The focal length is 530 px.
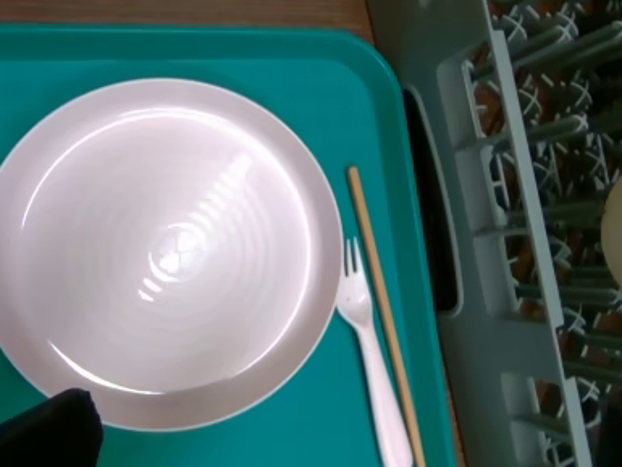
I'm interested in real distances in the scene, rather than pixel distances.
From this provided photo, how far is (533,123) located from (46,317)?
334mm

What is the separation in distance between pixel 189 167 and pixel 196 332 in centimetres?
9.3

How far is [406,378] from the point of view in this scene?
0.34 m

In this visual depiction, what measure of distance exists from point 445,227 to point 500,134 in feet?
0.24

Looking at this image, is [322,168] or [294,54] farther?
[294,54]

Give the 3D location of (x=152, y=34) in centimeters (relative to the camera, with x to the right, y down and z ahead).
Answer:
(-8.7, -11.0, 29.6)

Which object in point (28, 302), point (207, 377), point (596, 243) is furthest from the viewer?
point (596, 243)

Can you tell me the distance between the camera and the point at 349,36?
332 mm

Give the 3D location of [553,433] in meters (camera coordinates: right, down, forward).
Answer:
(0.135, 0.112, 0.282)

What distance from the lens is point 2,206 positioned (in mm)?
262

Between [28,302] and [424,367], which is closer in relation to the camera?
[28,302]

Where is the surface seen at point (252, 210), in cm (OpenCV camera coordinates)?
(-3.4, -1.3, 31.3)

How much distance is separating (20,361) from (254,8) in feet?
0.78

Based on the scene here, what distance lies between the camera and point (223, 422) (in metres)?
0.31

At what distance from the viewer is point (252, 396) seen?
0.29 metres

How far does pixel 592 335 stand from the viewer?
377mm

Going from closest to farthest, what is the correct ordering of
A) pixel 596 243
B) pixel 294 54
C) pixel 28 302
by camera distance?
pixel 28 302 < pixel 294 54 < pixel 596 243

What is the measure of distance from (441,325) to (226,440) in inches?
6.15

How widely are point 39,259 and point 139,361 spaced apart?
0.07 m

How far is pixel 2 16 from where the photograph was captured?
0.936ft

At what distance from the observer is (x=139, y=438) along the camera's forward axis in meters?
0.29

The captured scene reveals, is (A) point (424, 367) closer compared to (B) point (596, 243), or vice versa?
(A) point (424, 367)

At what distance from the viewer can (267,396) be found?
0.29 m
